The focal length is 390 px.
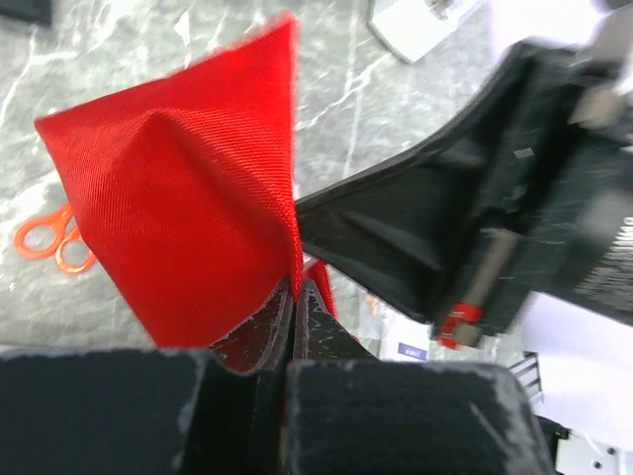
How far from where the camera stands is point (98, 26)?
0.946ft

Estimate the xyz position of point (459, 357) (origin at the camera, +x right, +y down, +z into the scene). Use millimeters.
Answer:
(208, 170, 556)

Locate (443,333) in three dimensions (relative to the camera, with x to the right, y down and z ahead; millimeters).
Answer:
(46, 33, 137)

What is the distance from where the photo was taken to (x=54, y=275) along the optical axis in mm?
257

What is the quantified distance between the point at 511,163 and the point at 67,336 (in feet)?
0.925

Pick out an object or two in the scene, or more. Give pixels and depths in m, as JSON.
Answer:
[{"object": "red pouch", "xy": [178, 199], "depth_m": 0.145}]

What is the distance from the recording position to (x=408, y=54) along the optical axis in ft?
1.717

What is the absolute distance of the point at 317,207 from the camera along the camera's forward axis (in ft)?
0.539

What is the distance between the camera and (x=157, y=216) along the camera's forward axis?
14.8 centimetres

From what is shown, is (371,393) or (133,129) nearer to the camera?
(371,393)

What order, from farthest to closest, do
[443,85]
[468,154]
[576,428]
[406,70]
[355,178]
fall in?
[576,428] > [443,85] > [406,70] > [355,178] > [468,154]

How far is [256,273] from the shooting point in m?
0.151

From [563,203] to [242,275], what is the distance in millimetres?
111

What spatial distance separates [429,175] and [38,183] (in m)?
0.255

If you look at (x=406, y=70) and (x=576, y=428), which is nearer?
(x=406, y=70)

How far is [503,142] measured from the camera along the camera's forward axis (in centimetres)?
11.6

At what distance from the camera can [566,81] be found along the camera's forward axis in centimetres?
10.3

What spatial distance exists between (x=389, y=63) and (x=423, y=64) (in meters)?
0.086
